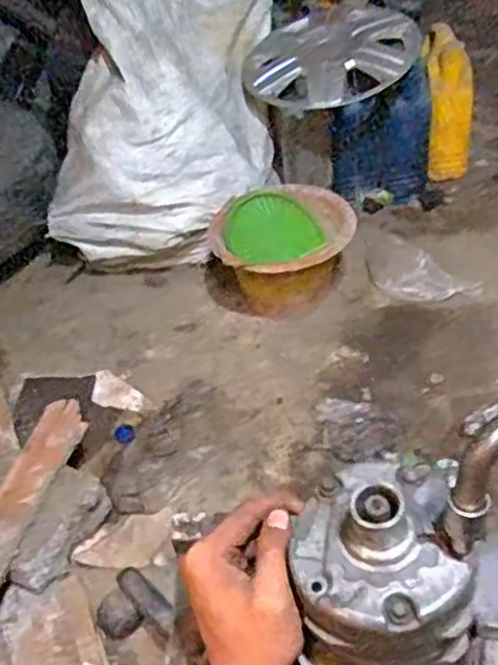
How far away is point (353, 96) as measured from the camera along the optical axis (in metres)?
1.414

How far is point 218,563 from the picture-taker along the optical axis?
1.449 feet

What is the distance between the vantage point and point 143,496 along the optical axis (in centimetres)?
106.5

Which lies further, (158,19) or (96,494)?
(158,19)

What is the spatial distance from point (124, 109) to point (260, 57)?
0.364 m

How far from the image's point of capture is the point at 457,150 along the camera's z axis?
1.516 metres

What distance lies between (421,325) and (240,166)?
445 mm

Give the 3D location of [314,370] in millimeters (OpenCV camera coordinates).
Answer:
(108, 62, 1209)

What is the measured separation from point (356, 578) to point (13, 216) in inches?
49.75

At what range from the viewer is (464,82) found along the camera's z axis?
1493mm

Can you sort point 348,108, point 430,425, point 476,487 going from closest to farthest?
point 476,487
point 430,425
point 348,108

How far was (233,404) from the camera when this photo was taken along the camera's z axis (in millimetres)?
1168

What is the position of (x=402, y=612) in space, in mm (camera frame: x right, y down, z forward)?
(82, 149, 388)

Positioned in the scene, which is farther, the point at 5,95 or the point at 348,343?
the point at 5,95

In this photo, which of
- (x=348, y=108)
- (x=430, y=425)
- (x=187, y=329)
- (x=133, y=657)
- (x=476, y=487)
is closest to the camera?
(x=476, y=487)

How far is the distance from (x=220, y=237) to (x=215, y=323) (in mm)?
148

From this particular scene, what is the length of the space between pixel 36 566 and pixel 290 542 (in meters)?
0.597

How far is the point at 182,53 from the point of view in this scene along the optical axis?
4.376 ft

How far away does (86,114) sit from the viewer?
1.290 meters

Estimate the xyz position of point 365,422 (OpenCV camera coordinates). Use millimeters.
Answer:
(178, 137, 1120)

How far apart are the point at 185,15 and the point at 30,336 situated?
683mm

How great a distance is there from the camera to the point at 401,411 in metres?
1.139

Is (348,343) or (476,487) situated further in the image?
(348,343)
